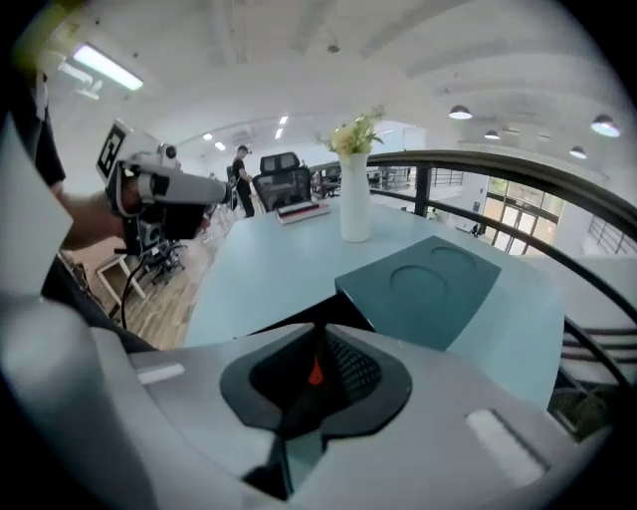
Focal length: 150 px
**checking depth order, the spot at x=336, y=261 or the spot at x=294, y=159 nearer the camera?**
The spot at x=336, y=261.

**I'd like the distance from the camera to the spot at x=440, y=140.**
About 355cm.

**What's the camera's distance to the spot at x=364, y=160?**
About 34cm.

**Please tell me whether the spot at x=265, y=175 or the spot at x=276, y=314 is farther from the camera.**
The spot at x=265, y=175.

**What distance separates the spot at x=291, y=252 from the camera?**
About 44cm.

